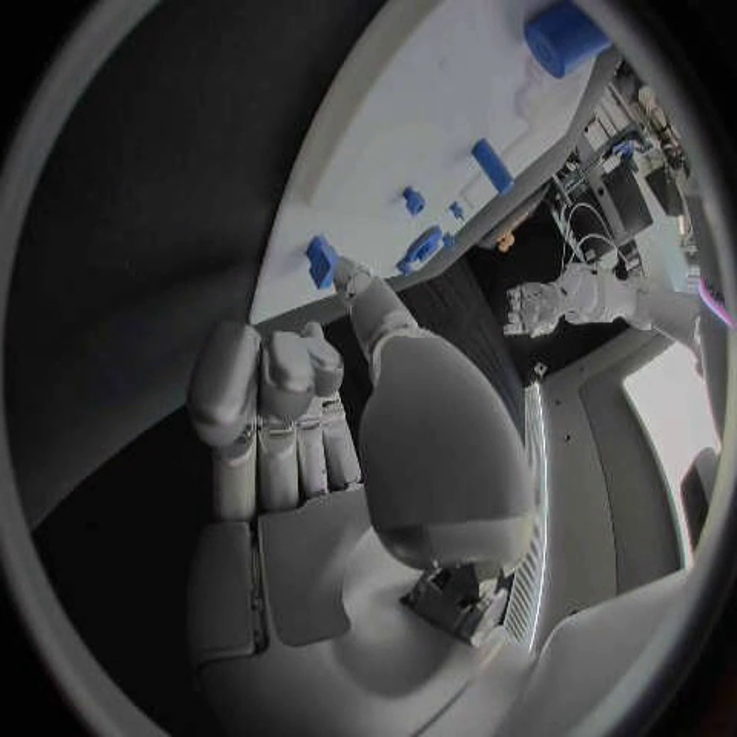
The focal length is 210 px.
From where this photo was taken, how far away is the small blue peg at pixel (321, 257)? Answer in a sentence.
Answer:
It's about 5.0 inches away.
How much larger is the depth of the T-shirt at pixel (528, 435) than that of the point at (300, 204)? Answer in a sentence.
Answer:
I can't find the T-shirt in this picture.
